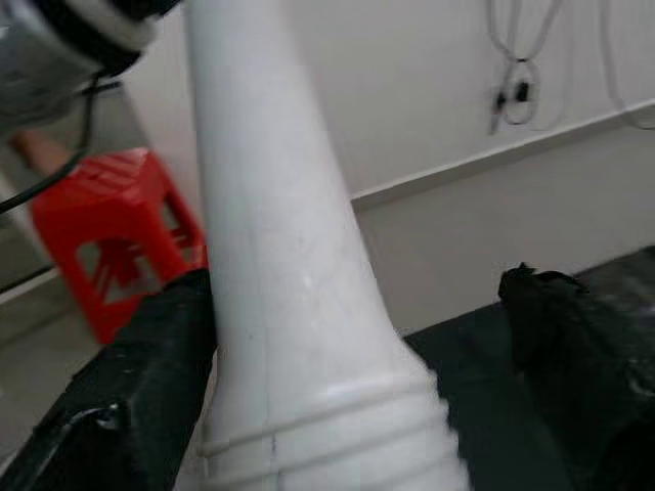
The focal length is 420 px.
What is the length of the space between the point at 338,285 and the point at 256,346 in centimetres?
1.8

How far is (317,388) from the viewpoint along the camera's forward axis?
0.068 m

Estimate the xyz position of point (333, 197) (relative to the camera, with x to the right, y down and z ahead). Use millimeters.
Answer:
(1, -9, 92)

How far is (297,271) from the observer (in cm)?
7.9

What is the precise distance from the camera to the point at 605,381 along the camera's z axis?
0.205ft

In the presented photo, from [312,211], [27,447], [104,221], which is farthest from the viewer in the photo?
[104,221]

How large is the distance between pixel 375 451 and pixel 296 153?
2.51 inches

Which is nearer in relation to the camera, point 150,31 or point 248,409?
point 248,409

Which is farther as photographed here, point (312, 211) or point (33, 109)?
point (33, 109)

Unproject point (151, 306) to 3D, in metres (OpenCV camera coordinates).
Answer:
(-0.033, 0.013, 0.078)

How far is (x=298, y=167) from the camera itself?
94 millimetres

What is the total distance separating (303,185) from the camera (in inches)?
3.61

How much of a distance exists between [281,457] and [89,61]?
22.1 cm

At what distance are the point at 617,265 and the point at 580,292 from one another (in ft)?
0.675

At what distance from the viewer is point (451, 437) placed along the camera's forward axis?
68 mm

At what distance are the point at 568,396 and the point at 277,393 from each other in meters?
0.050

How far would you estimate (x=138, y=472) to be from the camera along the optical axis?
0.061 m

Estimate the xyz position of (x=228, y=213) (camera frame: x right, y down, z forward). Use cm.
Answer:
(-2.2, -0.6, 9.1)

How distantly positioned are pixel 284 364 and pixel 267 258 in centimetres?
2.3

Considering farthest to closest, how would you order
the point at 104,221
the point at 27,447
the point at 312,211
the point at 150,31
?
1. the point at 104,221
2. the point at 150,31
3. the point at 312,211
4. the point at 27,447

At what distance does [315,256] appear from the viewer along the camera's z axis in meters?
0.081

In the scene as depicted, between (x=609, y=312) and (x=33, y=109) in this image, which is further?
(x=33, y=109)

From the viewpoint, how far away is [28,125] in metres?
0.225
